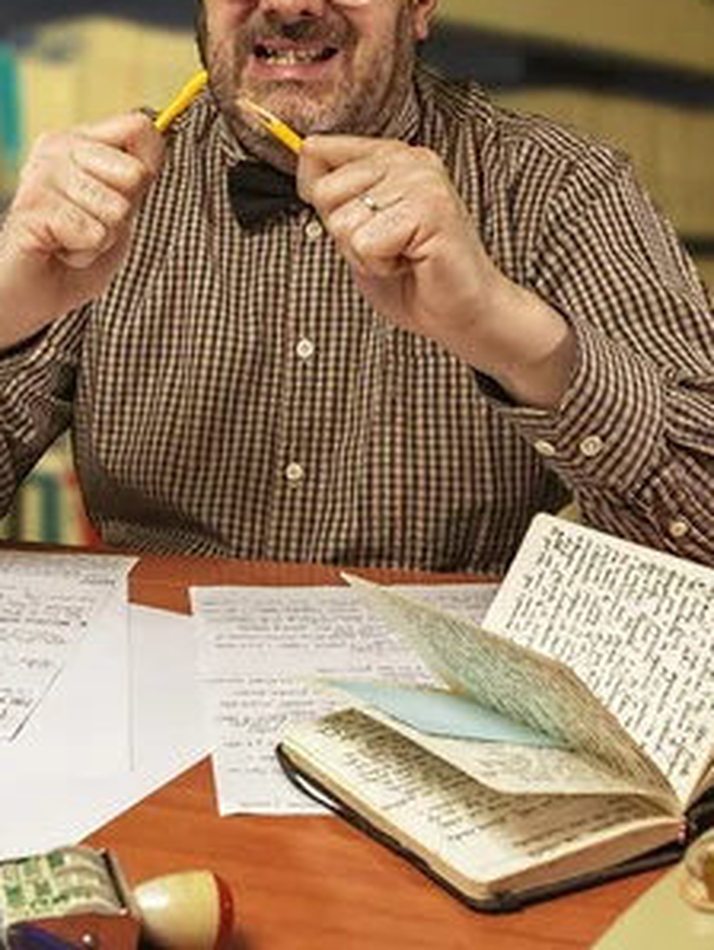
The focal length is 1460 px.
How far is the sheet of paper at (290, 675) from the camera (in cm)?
95.1
